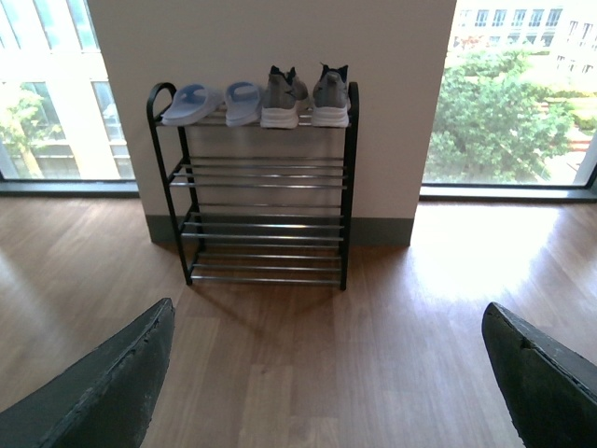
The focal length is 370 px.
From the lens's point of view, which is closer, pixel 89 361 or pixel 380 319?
pixel 89 361

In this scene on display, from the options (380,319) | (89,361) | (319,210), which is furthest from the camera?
(319,210)

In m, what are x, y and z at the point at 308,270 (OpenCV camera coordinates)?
(0.029, 0.129, 1.154)

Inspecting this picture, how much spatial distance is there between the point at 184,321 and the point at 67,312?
13.59 inches

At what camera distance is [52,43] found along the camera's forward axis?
1427mm

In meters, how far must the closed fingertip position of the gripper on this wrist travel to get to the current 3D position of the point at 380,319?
0.961

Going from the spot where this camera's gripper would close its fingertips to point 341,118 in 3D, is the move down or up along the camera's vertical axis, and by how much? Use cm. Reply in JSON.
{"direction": "up", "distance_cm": 26.2}

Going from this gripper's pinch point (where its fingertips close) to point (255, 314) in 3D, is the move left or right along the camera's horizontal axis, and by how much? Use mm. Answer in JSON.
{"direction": "left", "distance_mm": 128}

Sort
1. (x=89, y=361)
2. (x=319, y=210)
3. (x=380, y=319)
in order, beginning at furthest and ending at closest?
(x=319, y=210) → (x=380, y=319) → (x=89, y=361)

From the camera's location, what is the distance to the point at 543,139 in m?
1.531

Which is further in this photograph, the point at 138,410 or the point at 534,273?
the point at 534,273

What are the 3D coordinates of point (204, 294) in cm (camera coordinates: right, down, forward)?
(-27.5, 19.3, 108.7)

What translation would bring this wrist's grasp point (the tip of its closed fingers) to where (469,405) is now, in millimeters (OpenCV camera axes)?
(369, 368, 712)

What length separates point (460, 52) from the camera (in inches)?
53.72

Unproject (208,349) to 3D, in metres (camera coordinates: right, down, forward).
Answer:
(-0.225, 0.302, 0.925)

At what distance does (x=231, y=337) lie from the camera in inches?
37.56

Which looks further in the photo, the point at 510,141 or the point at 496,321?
the point at 510,141

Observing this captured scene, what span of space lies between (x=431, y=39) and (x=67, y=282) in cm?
126.5

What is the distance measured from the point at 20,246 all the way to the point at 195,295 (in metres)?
0.746

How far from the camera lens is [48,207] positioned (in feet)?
5.094

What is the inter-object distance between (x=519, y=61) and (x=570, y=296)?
0.874 m

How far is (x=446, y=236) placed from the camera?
4.426 feet

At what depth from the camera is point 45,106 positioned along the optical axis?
5.140ft

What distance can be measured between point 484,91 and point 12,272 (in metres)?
1.810

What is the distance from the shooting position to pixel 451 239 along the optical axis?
133.2 centimetres

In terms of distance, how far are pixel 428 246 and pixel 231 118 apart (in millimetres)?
825

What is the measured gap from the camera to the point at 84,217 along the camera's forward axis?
4.834ft
